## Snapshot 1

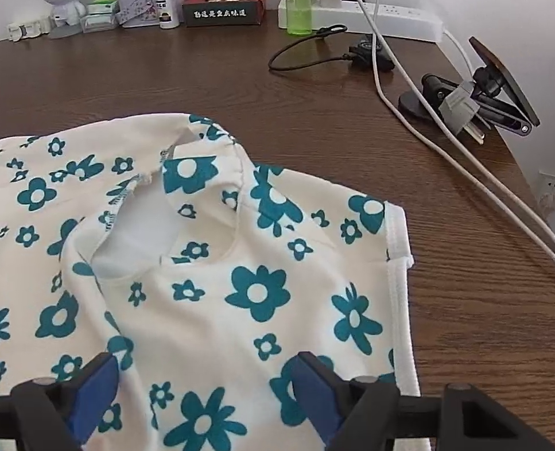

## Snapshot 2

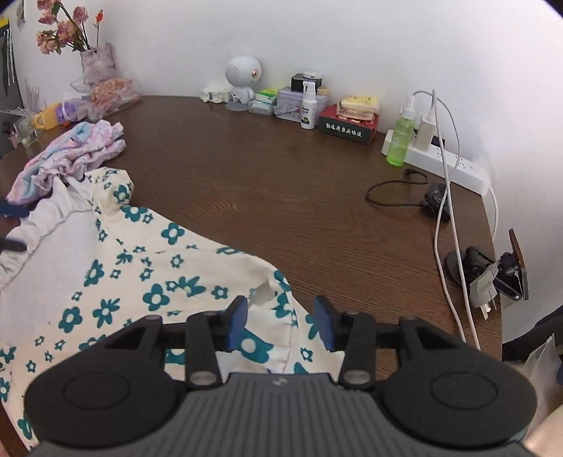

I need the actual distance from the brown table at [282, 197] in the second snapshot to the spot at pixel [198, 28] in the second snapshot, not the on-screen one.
583 mm
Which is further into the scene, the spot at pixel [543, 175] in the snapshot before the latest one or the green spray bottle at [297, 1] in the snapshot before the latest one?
the spot at pixel [543, 175] in the snapshot before the latest one
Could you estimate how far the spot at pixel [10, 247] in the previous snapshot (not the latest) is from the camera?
218 mm
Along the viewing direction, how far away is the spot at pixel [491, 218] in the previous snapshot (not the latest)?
252 mm
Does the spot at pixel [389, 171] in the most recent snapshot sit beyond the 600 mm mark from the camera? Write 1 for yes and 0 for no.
0
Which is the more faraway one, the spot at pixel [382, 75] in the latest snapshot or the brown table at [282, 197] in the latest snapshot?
the spot at pixel [382, 75] in the latest snapshot
